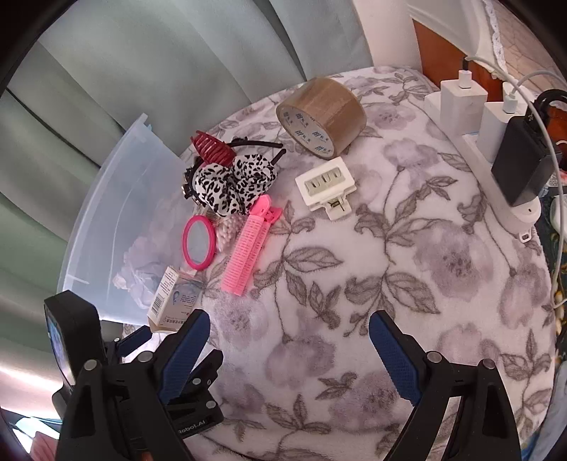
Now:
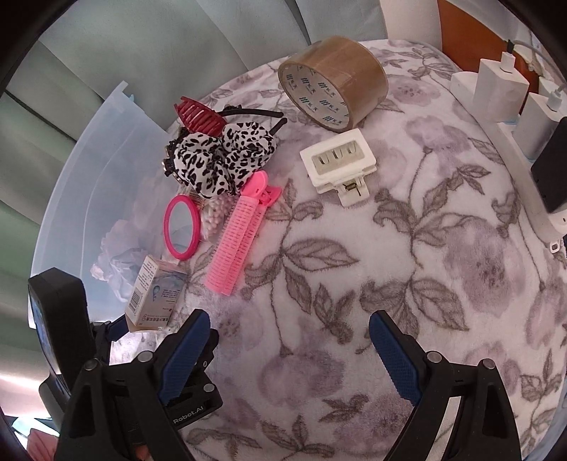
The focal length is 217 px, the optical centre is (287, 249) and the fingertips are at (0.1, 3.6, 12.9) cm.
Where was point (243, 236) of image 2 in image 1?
[252, 247]
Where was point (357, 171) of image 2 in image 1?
[339, 191]
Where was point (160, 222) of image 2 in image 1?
[178, 239]
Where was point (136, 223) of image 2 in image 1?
[154, 239]
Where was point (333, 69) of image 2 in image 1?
[318, 109]
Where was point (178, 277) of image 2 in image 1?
[195, 285]
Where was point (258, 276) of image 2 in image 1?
[264, 279]
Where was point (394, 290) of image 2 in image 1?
[372, 283]
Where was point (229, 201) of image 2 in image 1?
[239, 220]
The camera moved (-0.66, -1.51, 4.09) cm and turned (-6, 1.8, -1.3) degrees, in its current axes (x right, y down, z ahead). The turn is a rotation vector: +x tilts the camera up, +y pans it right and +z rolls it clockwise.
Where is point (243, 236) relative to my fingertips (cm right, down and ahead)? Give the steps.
Same point in image 1: (252, 247)
Lens distortion: small
With the camera's turn undone = (252, 247) rotated by (6, -1.8, 1.3) degrees = (245, 223)
Parallax in y = 223 - 236 = -13 px
Pixels from centre = 223 - 249 = -26 px
Depth = (focal length * move down - pixels from centre * move ahead) / parallax = (217 * (-1.51) - (-26) * 4.09) / (-13) = (-327.67 - (-106.34)) / (-13) = -221.33 / (-13) = 17.0 cm
Right of the camera = (x - centre x) * depth / focal length = (243 - 287) * 17.0 / 217 = -3.4 cm
Down from the camera = (y - centre y) * depth / focal length = (236 - 249) * 17.0 / 217 = -1.0 cm
From the fingertips = (right, down, depth) - fingertips = (-3.4, -1.0, 17.0) - (0.1, 3.6, 12.9) = (-3.5, -4.6, 4.1) cm
Between the fingers? no
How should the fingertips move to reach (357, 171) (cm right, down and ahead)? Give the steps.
Same point in image 1: (339, 191)
Lens distortion: too large to triangulate
Depth by eye ~ 13.9 cm
Right of the camera ~ 4.8 cm
Down from the camera ~ -5.4 cm
From the fingertips = (right, down, depth) - fingertips = (4.8, -5.4, 13.9) - (0.1, 3.6, 12.9) = (4.7, -9.0, 1.0) cm
Between the fingers? no
